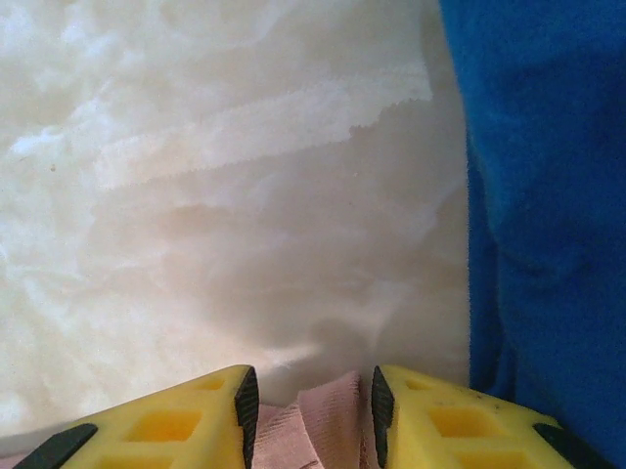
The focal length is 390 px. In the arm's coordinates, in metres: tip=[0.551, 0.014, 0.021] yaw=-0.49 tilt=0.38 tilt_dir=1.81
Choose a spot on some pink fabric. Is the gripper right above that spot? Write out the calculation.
Pink fabric: pixel (316, 432)
Going straight down, the gripper lands at: (315, 383)
Gap right in the image: about 0.003 m
Gap up in the image: about -0.005 m
Image right, in the arm's axes = (cos(yaw), sin(yaw)) = (cos(-0.49), sin(-0.49)) = (0.882, -0.471)
Image up, in the arm's axes = (-sin(yaw), cos(yaw)) = (0.471, 0.882)
Move = gap right * image right + gap up * image up = 0.003 * (0.882, -0.471) + (-0.005) * (0.471, 0.882) = (0.000, -0.006) m
Target = tip + move = (0.551, 0.014) + (0.000, -0.006) = (0.551, 0.008) m
Distance to move = sqrt(0.000^2 + (-0.006)^2) = 0.006 m
Lined up (within 0.02 m)? 0.006 < 0.02, so yes
